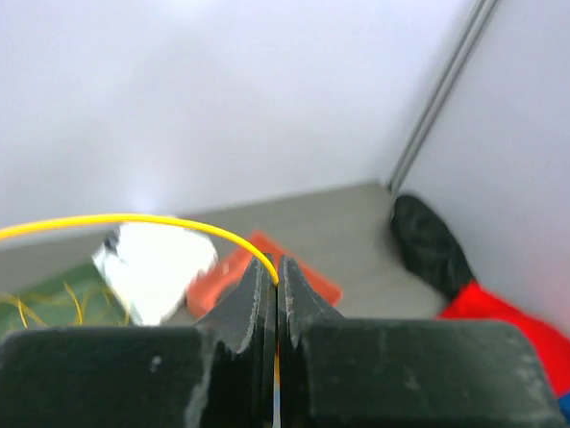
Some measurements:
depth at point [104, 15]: 0.482 metres
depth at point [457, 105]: 0.815 metres
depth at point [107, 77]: 0.537 metres
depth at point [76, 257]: 0.672 metres
